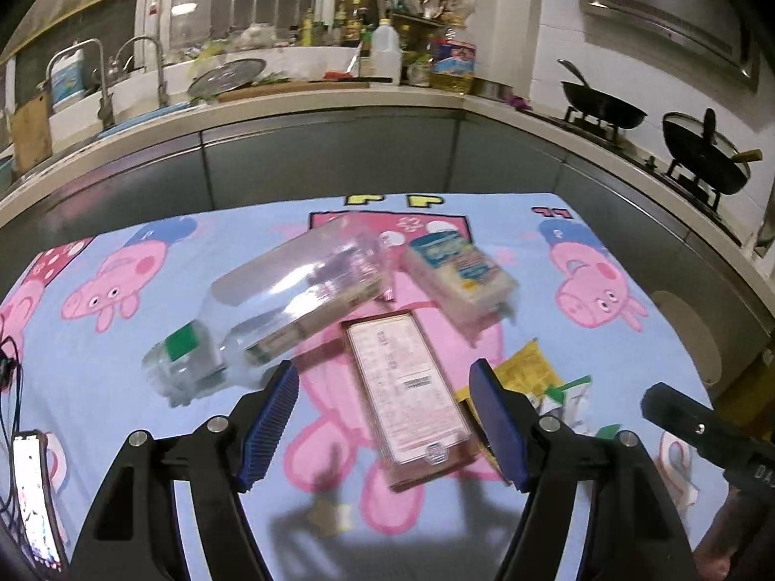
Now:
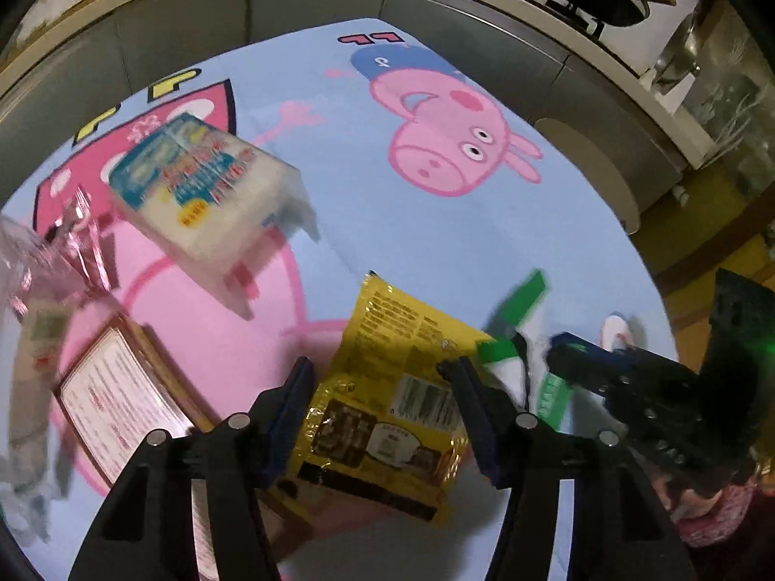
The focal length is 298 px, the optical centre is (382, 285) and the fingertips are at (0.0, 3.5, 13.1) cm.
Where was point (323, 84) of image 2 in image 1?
[521, 240]
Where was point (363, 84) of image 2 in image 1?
[545, 247]
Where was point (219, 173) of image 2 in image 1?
[483, 272]
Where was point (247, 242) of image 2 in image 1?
[485, 311]
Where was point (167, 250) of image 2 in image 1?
[433, 299]
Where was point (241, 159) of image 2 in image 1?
[493, 270]
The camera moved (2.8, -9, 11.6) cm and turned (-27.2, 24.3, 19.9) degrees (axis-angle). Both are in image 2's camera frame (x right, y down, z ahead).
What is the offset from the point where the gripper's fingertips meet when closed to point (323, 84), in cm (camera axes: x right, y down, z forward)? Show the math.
Same point in image 1: (521, 240)
Lens distortion: too large to triangulate
Depth by eye: about 20.6 cm
Right of the camera: about -5.0 cm
Down from the camera: about -17.0 cm
Offset = (right, down, depth) - fingertips = (-5.0, -17.0, 20.6) - (0.0, 3.5, 13.1) = (-5.0, -20.5, 7.5) cm
If I closed now, would that point be between the fingertips? no
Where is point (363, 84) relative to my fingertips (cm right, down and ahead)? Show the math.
Same point in image 1: (545, 247)
Lens distortion: too large to triangulate
Depth by eye: about 21.6 cm
Right of the camera: about -1.7 cm
Down from the camera: about -17.5 cm
Offset = (right, down, depth) - fingertips = (-1.7, -17.5, 21.6) - (0.0, 3.5, 13.1) = (-1.7, -21.0, 8.5) cm
If I closed now, would that point be between the fingertips? no
